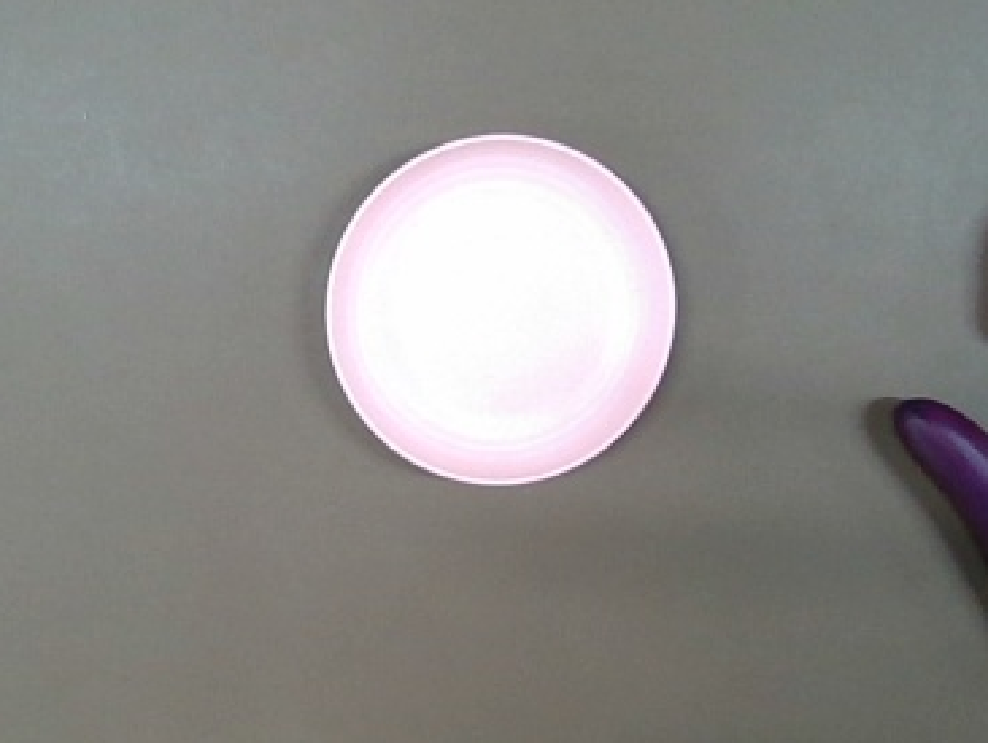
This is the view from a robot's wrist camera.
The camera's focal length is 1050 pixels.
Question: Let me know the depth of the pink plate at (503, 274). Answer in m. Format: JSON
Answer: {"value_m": 0.608}

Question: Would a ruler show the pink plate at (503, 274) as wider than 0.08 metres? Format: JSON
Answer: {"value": true}

